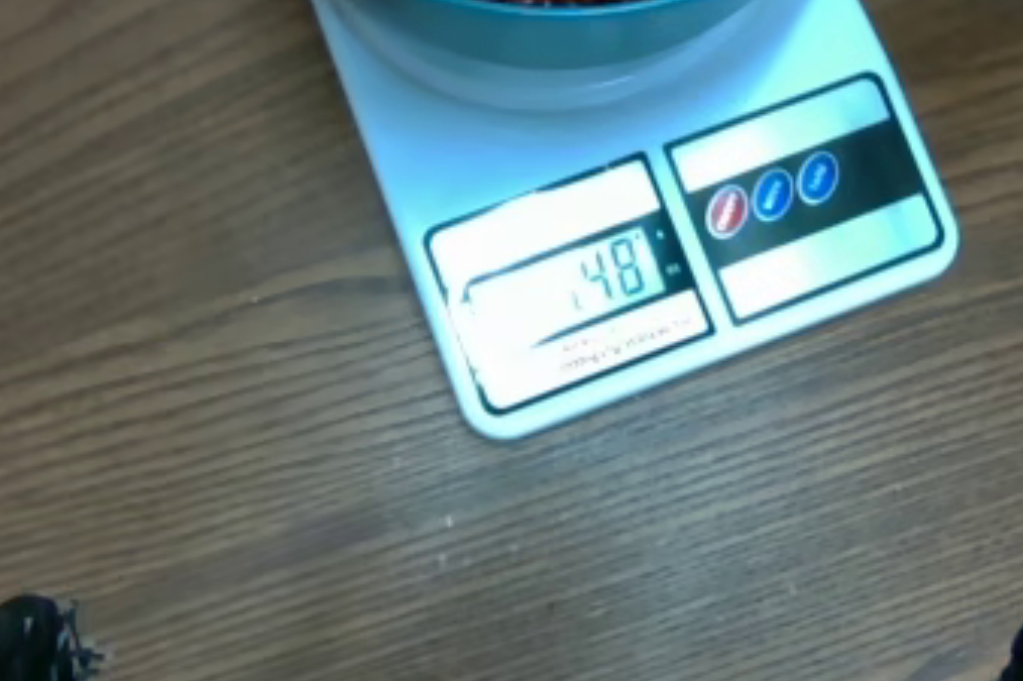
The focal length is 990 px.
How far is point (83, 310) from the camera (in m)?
0.292
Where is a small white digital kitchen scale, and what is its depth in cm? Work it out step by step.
Pixel: (658, 210)
Opposite edges: (388, 203), (869, 28)
Apparent size = √((869 - 388)² + (203 - 28)²) = 512 px
Real size ≈ 15.0 cm
Depth = focal length × real size / apparent size = 990 × 15.0 / 512 = 29.0 cm
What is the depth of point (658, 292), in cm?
27.8
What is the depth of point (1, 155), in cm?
30.3
